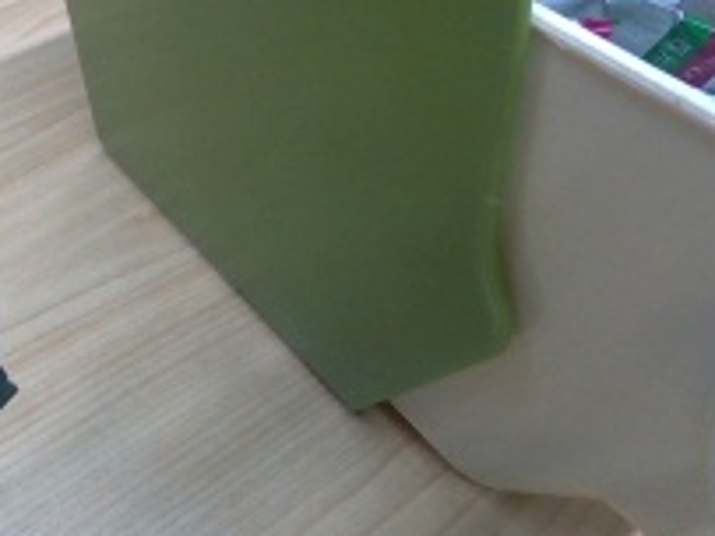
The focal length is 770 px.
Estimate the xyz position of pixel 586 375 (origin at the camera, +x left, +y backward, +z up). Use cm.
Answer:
(-2.9, -10.3, -1.4)

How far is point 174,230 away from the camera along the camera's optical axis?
0.700ft

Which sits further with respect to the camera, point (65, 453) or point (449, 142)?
point (65, 453)

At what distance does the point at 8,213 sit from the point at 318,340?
10.5 cm

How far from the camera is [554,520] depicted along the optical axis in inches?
6.80

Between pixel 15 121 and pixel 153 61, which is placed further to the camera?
pixel 15 121

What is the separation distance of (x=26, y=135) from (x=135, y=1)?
0.09 metres

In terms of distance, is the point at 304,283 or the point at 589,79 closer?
the point at 589,79

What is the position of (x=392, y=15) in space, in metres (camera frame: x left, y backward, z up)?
(-0.005, -0.100, 0.034)

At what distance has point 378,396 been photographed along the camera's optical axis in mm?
166

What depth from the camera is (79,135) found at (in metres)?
0.23

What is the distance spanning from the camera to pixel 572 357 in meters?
0.10

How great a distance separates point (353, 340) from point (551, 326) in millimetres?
64

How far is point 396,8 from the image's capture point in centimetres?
9.9

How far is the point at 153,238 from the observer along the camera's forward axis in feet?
0.69

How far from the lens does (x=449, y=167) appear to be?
0.11 meters
